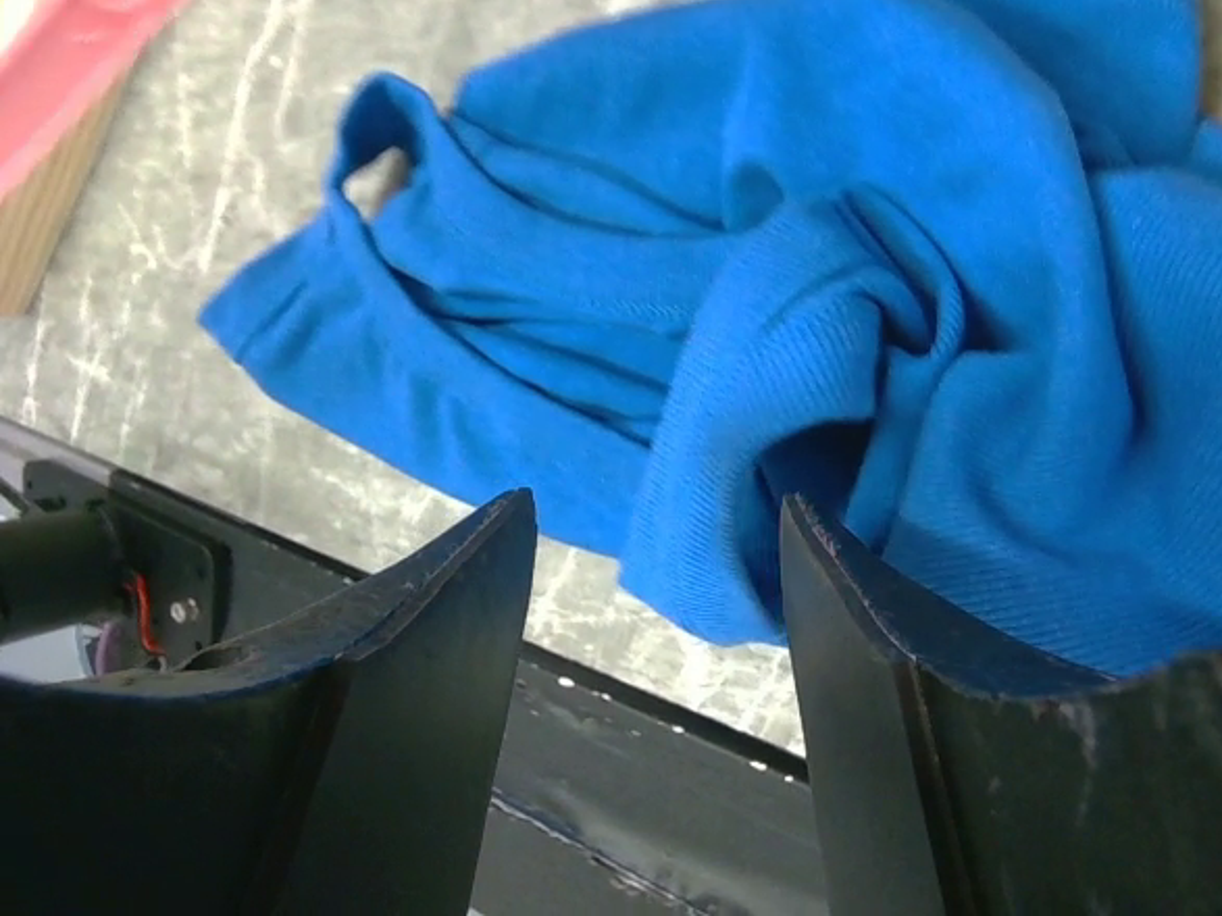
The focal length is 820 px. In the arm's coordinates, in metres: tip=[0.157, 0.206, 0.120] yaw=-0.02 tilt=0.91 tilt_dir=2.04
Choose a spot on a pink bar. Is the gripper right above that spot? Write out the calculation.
Pink bar: at (86, 32)
Spot straight below the gripper: (741, 484)
Error right in the image: about -0.098 m
Error up in the image: about 0.090 m
Image right, in the arm's axes = (cos(yaw), sin(yaw)) = (cos(-0.02), sin(-0.02)) = (1.000, -0.020)
Image up, in the arm's axes = (-sin(yaw), cos(yaw)) = (0.020, 1.000)
Move = error right * image right + error up * image up = -0.098 * (1.000, -0.020) + 0.090 * (0.020, 1.000) = (-0.096, 0.092) m
New position = tip + move = (0.157, 0.206) + (-0.096, 0.092) = (0.061, 0.298) m
Distance to move = sqrt((-0.096)^2 + 0.092^2) = 0.133 m
Lined up (within 0.02 m)? 0.133 >= 0.02, so no
